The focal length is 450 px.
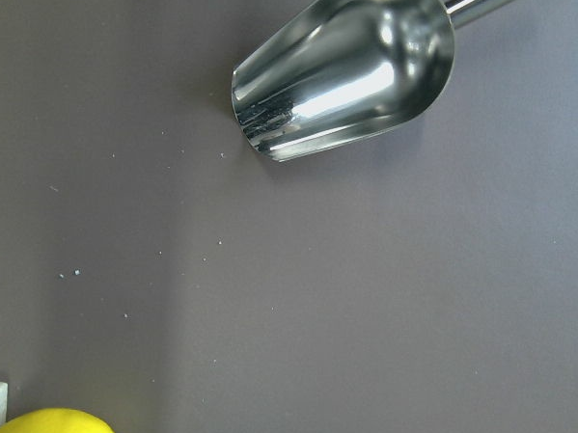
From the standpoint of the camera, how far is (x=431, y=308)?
13.37 inches

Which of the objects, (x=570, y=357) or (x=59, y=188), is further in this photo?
(x=570, y=357)

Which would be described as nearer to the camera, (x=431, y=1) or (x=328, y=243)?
(x=431, y=1)

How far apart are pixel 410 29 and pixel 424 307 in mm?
199

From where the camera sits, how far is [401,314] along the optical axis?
33.8cm

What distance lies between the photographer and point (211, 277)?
325mm

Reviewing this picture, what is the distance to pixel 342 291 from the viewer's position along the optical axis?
33.3cm

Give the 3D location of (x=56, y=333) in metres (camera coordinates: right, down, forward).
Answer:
(-0.167, 0.084, 0.320)

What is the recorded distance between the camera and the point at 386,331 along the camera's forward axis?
0.339m

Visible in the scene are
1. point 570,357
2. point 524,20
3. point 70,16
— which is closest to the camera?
point 70,16

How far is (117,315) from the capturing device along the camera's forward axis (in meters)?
0.322

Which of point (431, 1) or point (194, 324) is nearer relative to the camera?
point (431, 1)

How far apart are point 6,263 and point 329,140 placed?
24.3cm

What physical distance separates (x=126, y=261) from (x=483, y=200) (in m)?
0.267

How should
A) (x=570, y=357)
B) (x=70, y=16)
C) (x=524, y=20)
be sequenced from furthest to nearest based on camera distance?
(x=570, y=357) → (x=524, y=20) → (x=70, y=16)

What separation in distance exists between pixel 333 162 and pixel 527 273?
17.2cm

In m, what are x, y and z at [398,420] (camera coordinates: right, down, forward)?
(0.084, 0.157, 0.345)

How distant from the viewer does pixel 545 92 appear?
332mm

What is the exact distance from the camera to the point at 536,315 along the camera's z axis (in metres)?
0.346

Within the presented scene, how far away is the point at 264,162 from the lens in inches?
12.65

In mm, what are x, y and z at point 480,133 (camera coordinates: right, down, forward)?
(142, -62, 331)

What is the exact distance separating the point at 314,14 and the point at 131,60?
12.9 centimetres

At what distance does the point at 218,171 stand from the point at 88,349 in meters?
0.160
